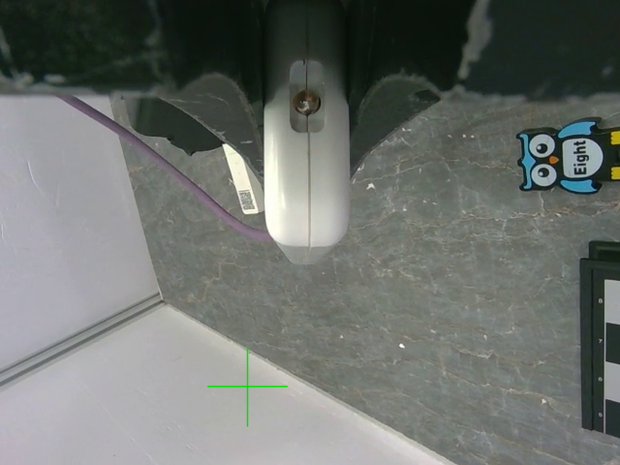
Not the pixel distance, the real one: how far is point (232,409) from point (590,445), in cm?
~49.5 cm
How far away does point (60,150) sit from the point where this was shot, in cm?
~79.1 cm
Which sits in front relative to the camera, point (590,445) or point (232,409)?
Point (590,445)
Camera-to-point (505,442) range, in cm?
~46.7 cm
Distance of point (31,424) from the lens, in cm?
~69.2 cm
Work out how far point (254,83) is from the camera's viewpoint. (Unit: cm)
~8.2 cm
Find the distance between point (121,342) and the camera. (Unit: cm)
~88.2 cm
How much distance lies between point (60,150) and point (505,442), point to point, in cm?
~86.5 cm
